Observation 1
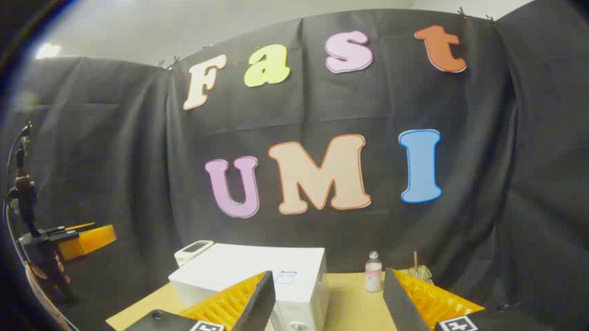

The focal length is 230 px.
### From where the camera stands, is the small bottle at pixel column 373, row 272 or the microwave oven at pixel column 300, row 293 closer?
microwave oven

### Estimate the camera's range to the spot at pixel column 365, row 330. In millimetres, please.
451

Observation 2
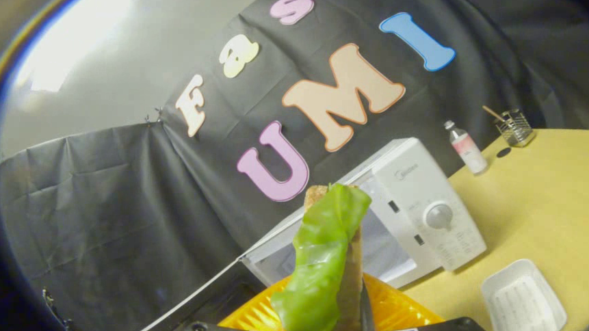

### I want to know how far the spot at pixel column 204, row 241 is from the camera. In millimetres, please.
936

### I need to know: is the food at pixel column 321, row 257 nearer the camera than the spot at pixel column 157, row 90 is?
yes

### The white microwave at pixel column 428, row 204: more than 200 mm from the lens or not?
yes

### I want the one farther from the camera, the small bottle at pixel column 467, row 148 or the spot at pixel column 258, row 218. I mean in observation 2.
spot at pixel column 258, row 218

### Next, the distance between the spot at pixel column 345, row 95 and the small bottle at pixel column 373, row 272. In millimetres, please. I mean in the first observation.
743

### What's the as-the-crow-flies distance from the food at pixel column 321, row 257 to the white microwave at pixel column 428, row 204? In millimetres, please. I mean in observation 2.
228

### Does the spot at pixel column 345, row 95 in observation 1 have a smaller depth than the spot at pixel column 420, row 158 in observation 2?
no

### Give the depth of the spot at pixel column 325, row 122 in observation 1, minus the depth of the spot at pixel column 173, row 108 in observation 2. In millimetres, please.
-324

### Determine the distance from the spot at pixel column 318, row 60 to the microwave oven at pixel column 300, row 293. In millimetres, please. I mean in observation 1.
899

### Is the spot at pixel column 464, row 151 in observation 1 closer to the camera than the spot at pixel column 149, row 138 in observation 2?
yes

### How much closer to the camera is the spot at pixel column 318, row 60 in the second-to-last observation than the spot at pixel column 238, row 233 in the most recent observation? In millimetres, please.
228

